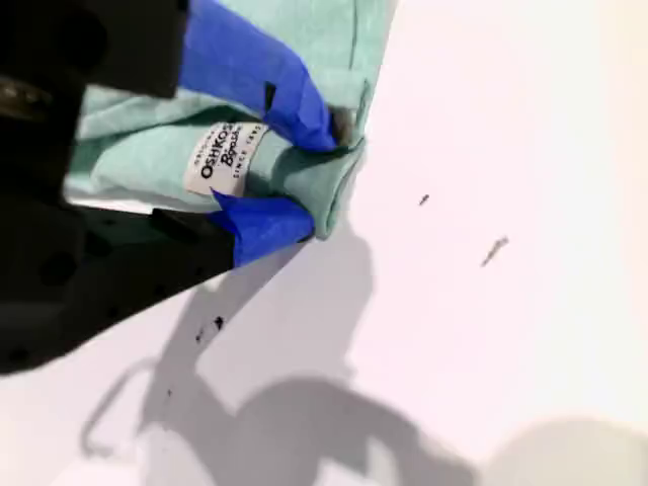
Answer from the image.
> Quick one: depth of pixel (38, 426) (millimeters)? Answer in a sentence.
I'd say 138 millimetres.
> Can you estimate how far pixel (113, 373) is from pixel (249, 399) (millimeters)? Tell me briefly.
Somewhere around 49 millimetres.
> Between pixel (113, 373) and pixel (405, 439), which is at greater depth? Tell me briefly.
pixel (113, 373)
> Pixel (254, 429) and pixel (5, 401): how much farther off is the second one (millimeters)? Answer in a sentence.
It's 42 millimetres deeper.
> Give the depth of pixel (582, 395) relative to the camera. Use millimeters. Tell me briefly.
Somewhere near 80 millimetres.
> Using depth, how far is pixel (405, 439) from pixel (5, 401) (millimeters)? Answer in a sentence.
That's roughly 137 millimetres.
> Report the depth value at pixel (249, 399). Use millimeters. Tell me briefly.
Somewhere near 108 millimetres.
> How far is pixel (38, 426) to pixel (582, 395) (millimeters)? Tell me briefly.
About 152 millimetres.
